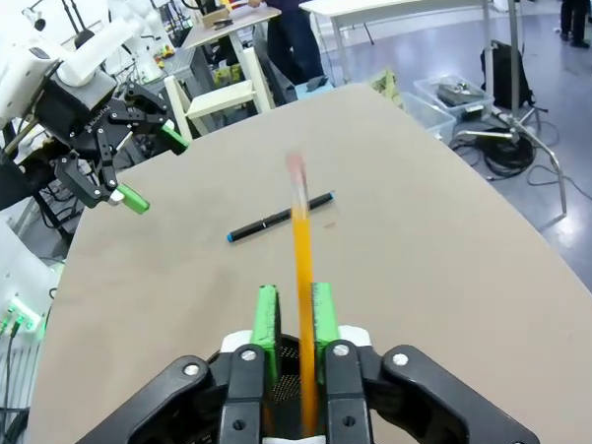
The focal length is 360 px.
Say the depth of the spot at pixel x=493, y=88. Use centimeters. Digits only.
171.9
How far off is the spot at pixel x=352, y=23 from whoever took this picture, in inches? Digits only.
53.9
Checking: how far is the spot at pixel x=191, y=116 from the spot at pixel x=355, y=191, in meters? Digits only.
1.140
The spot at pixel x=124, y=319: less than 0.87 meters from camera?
yes
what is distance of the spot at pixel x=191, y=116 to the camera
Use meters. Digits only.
1.367
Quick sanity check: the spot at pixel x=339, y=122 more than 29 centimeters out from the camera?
yes
